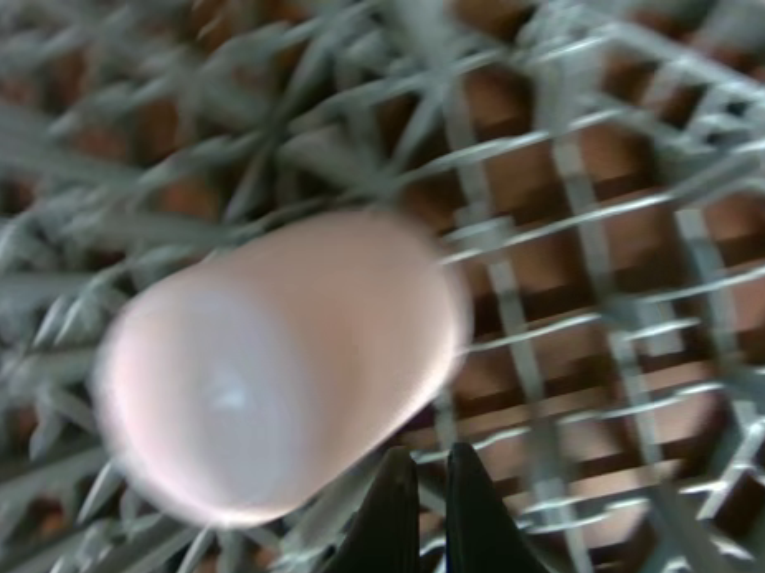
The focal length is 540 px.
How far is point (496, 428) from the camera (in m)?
0.225
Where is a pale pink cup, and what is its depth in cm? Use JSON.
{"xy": [280, 354], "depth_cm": 10.8}
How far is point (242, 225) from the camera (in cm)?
23.1
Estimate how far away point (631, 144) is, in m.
0.208
